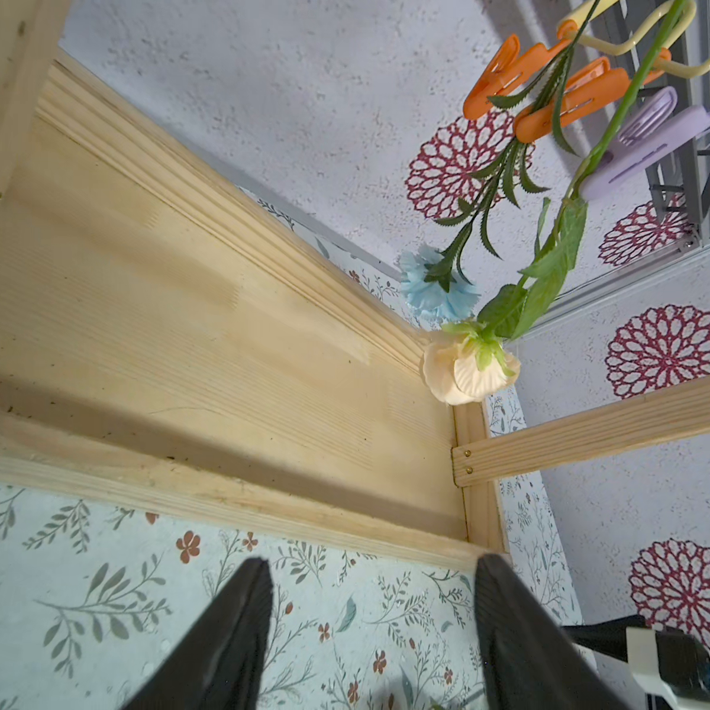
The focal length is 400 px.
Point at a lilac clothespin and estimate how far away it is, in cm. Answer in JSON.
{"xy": [645, 141], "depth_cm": 18.5}
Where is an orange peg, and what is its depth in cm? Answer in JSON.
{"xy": [582, 99], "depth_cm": 21.1}
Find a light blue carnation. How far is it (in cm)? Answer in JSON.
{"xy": [444, 306], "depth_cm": 29.7}
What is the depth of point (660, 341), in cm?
76.1
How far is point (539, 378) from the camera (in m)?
0.90
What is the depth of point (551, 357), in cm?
89.5
